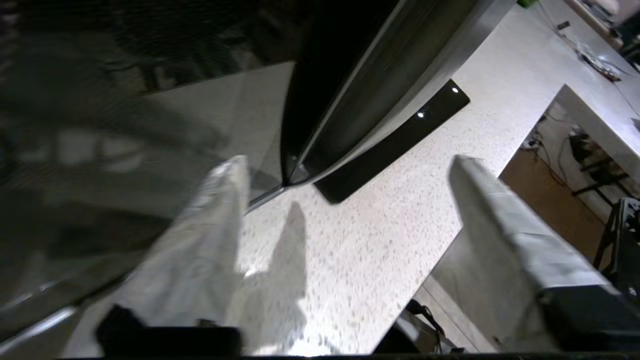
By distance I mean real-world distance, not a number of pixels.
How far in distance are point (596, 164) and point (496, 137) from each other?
2.086 meters

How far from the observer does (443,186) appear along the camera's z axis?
357 mm

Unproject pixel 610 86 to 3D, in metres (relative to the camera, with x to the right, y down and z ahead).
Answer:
(0.698, -0.235, 0.783)

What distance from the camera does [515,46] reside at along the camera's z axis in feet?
2.247

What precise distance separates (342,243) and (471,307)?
1281 millimetres

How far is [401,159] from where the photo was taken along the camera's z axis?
0.347 m

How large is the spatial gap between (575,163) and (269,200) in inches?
92.54

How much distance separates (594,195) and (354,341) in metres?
2.368

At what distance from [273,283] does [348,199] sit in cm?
10.3

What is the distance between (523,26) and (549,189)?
1.389 meters

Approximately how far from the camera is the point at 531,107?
56.5 cm

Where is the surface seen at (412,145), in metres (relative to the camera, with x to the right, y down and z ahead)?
(0.100, -0.043, 0.360)

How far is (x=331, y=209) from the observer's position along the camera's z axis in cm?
28.0

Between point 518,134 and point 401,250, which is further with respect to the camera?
point 518,134

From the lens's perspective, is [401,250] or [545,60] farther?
[545,60]

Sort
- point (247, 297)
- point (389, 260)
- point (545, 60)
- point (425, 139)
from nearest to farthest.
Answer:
point (247, 297), point (389, 260), point (425, 139), point (545, 60)

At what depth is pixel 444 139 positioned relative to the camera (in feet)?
1.313

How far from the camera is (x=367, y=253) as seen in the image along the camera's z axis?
10.82 inches

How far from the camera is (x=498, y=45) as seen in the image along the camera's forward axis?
0.648m

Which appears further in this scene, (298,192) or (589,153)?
(589,153)

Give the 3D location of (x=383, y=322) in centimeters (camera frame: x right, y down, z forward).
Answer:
(4.8, 10.7, 25.1)

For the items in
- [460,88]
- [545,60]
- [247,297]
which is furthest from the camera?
[545,60]

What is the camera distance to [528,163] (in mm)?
1852
